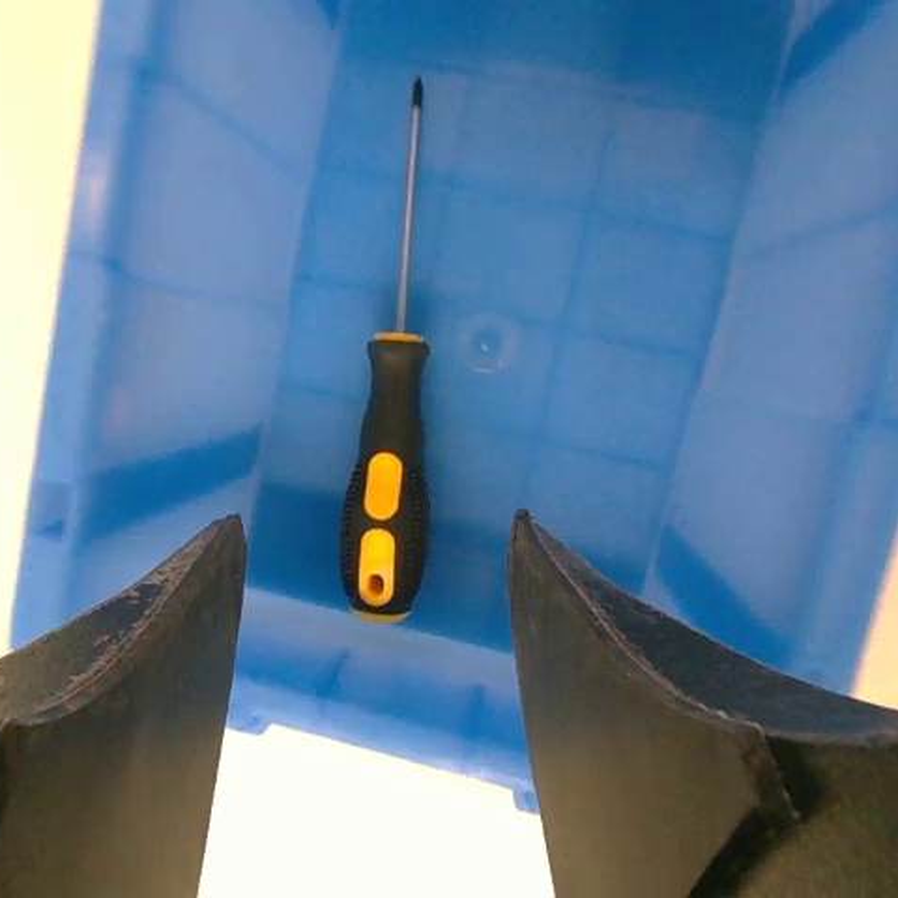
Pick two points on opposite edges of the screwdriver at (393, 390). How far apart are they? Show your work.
Actual span ~ 15.7 cm
Endpoints: (379, 622), (412, 88)
Apparent span = sqrt((412 - 379)**2 + (622 - 88)**2) = 535 px
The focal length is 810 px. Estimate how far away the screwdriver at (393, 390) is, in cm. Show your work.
Distance from the camera = focal length * actual span / apparent span = 810 * 15.7 / 535 = 23.8 cm
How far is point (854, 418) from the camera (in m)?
0.134
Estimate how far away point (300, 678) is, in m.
0.220
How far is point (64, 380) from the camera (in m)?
0.149
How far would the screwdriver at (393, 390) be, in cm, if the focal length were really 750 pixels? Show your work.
Distance from the camera = focal length * actual span / apparent span = 750 * 15.7 / 535 = 22.0 cm
